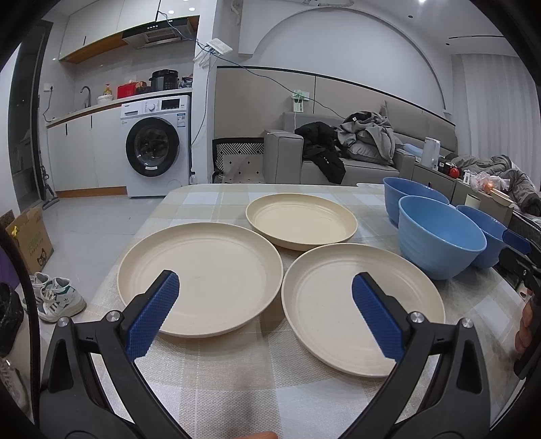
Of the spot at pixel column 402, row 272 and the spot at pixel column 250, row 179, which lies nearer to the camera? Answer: spot at pixel column 402, row 272
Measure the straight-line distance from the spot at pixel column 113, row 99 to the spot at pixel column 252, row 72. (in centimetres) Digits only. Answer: 172.5
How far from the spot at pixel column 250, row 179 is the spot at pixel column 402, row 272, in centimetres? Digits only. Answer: 226.8
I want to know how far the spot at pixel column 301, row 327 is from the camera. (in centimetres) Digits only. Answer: 19.0
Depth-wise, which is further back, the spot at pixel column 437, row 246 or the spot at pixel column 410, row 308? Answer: spot at pixel column 437, row 246
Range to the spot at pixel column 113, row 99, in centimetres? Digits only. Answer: 168.3
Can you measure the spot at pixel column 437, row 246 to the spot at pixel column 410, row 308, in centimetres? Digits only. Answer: 10.7
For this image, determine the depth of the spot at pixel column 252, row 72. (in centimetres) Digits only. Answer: 204.7
